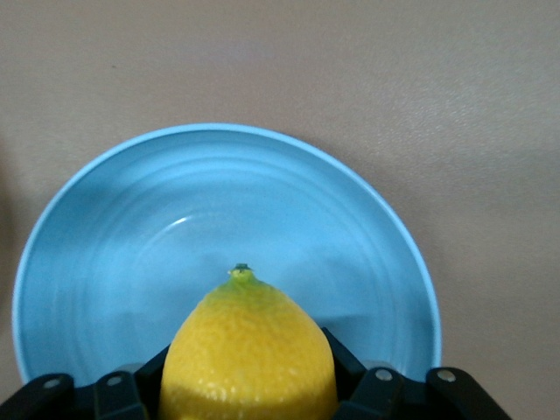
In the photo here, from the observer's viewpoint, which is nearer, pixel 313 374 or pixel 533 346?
pixel 313 374

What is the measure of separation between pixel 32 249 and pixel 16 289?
21mm

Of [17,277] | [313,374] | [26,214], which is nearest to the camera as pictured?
[313,374]

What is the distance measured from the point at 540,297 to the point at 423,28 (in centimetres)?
14.2

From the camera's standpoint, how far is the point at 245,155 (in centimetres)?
15.5

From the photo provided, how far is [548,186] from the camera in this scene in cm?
15.9

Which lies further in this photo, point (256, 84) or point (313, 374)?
point (256, 84)

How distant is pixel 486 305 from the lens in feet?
0.553

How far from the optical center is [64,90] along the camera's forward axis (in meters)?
0.174

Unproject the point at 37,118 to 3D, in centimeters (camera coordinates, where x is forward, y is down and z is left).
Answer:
(17.7, -4.9, 13.0)

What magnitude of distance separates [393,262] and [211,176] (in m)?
0.094

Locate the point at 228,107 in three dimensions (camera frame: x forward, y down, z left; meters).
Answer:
(0.168, -0.052, 0.026)

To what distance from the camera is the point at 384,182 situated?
166 mm

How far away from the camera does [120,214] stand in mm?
168

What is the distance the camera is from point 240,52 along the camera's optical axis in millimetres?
164

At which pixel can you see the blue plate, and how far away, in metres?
[176,201], 0.168 metres

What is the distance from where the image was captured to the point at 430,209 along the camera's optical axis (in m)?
0.165

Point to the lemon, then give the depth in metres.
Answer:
(247,351), 0.101 metres

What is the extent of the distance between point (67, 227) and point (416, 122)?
6.91 inches
